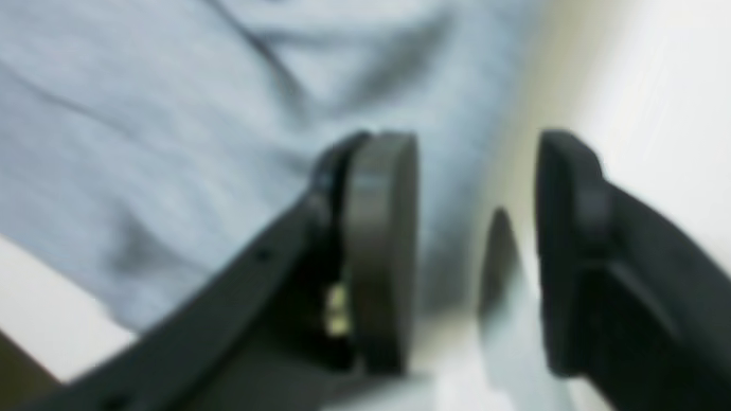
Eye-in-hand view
[INFO] lens-to-surface at <656, 157> distance: 13.0 centimetres
[INFO] the surface at <629, 89>/the surface at <10, 242> farther from lens: the surface at <10, 242>
[INFO] the surface at <692, 93> z-depth: 12.6 centimetres
[INFO] dist the surface at <725, 68> to the surface at <279, 21>: 13.3 centimetres
[INFO] shallower of the surface at <279, 21> and the surface at <725, 68>: the surface at <725, 68>
[INFO] the surface at <631, 31> z-depth: 13.2 centimetres
